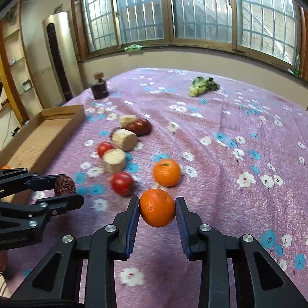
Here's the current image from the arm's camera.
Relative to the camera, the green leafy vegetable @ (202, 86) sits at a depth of 39.4 cm.
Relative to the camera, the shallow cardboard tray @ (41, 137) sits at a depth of 31.0 cm.
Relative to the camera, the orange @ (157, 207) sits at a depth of 10.6 cm.
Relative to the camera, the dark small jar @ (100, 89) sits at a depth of 42.4 cm.
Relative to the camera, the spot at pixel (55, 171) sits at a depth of 22.5 cm.
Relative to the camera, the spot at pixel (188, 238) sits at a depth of 7.0 cm.
